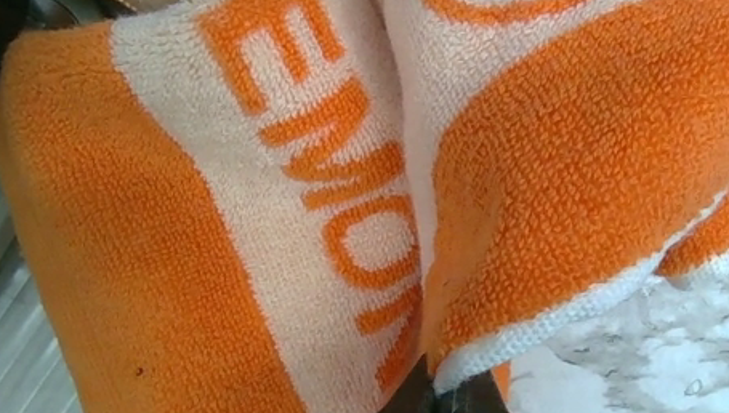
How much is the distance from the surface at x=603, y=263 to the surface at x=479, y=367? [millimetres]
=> 27
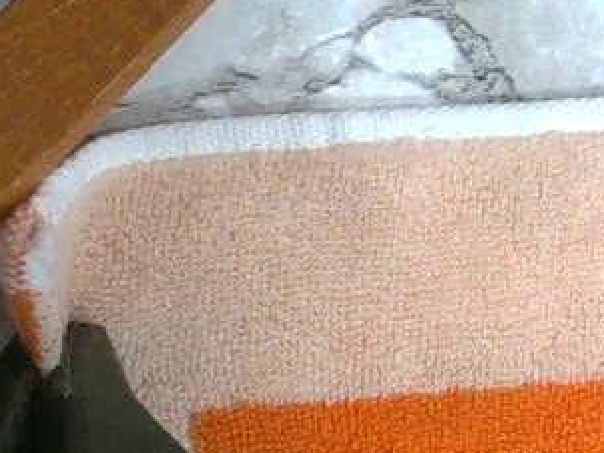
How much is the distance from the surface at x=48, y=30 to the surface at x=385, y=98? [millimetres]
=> 62
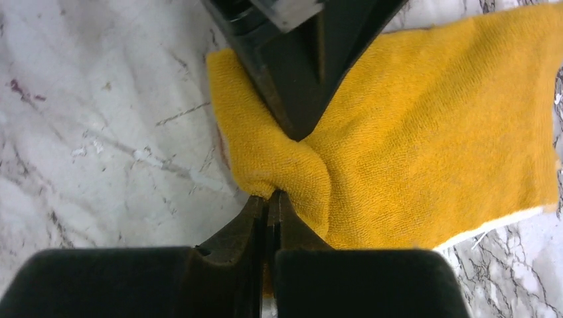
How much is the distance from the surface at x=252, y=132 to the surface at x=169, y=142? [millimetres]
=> 44
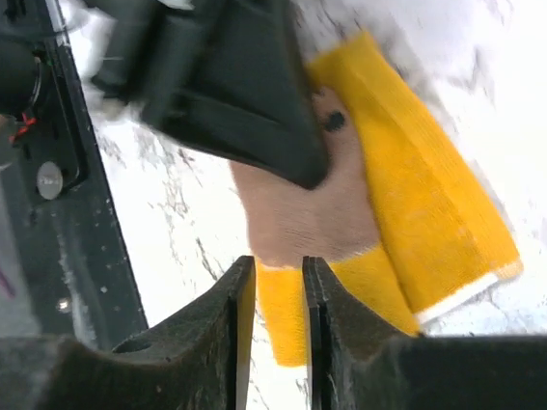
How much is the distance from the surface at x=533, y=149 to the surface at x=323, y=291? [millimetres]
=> 130
